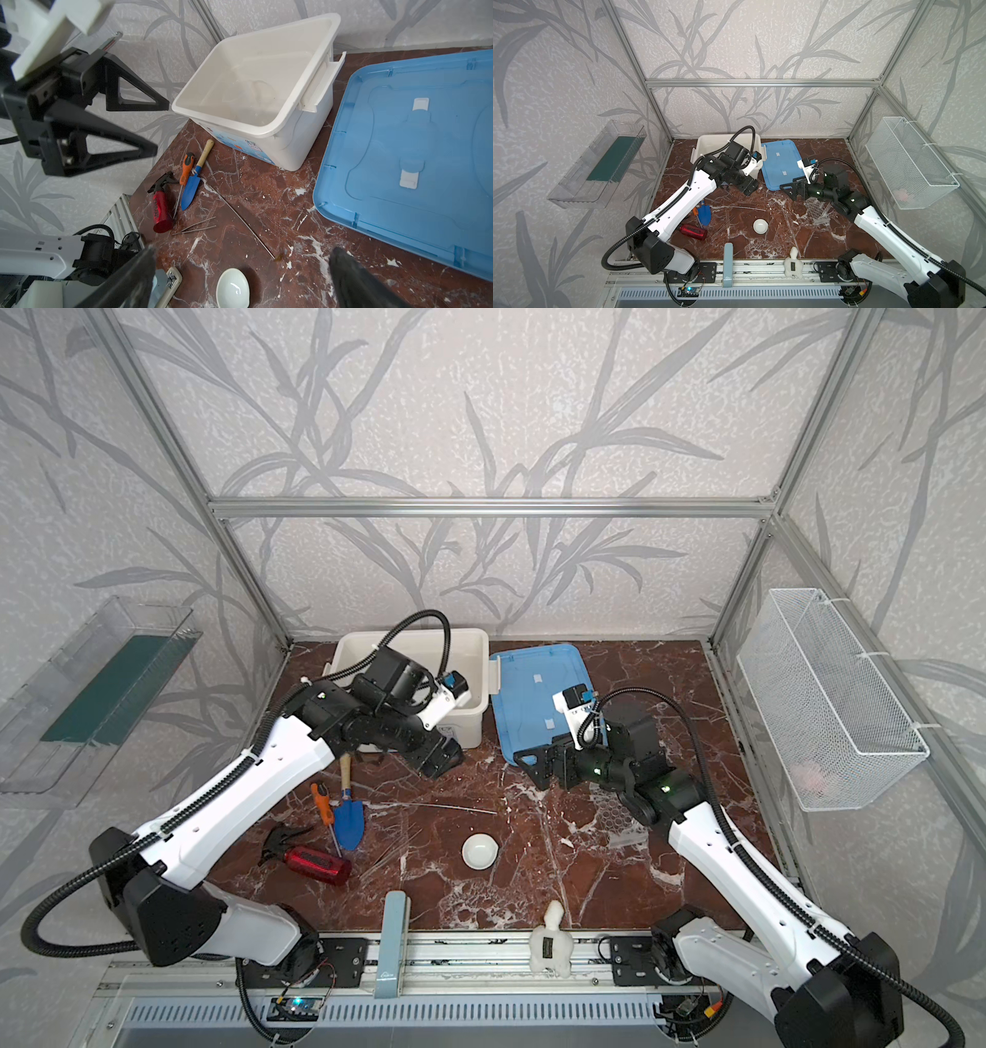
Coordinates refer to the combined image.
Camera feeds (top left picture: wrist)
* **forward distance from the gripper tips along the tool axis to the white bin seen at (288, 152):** 0.208 meters
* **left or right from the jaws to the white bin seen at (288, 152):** Right
